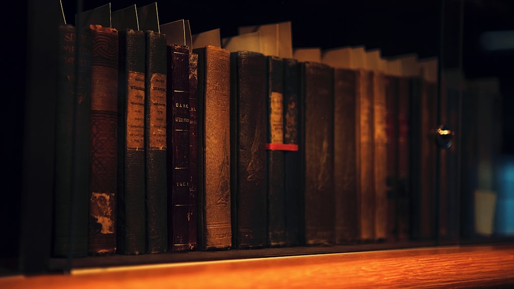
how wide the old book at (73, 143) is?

0.030m, roughly.

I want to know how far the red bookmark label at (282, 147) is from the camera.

The red bookmark label at (282, 147) sits about 1.161m away.

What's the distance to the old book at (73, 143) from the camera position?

0.950m from the camera.

